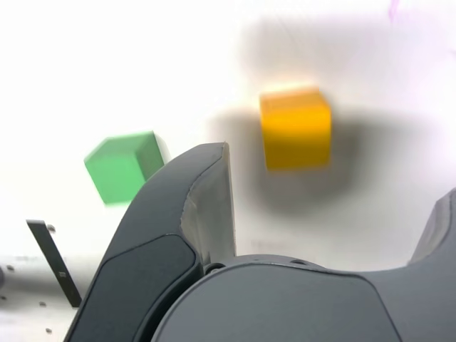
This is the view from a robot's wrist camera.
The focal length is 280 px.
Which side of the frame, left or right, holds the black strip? left
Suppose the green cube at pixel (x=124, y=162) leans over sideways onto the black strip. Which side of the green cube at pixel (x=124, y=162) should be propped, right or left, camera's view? left
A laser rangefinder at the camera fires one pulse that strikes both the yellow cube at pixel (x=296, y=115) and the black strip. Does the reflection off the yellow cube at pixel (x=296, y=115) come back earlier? yes
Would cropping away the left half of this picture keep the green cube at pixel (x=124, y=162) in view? no
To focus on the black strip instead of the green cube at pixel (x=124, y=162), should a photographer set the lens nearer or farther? farther
